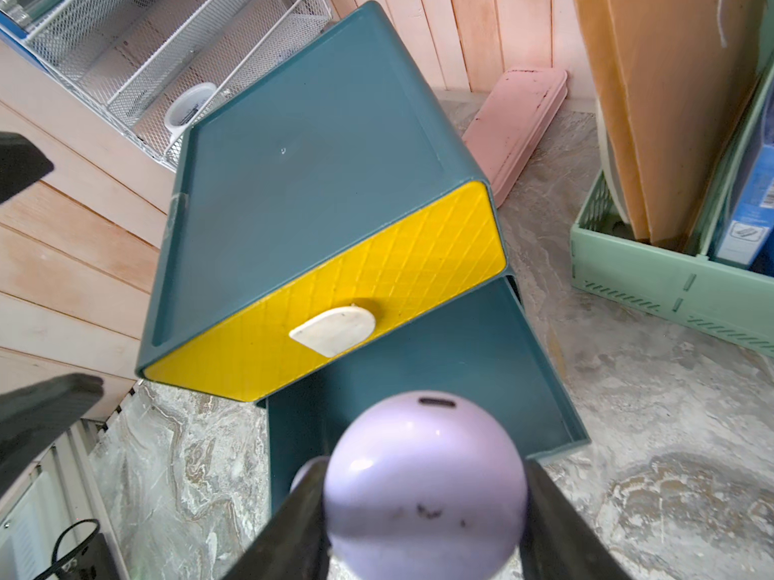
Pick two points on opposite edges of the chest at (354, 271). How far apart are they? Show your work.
Actual size ~ 18.5 cm
Edges: (138, 357), (499, 214)
Size in the image = sqrt((499 - 138)**2 + (357 - 214)**2) = 388 px
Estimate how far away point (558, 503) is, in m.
0.074
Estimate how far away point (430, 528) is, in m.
0.075
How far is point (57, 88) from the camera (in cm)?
40.7
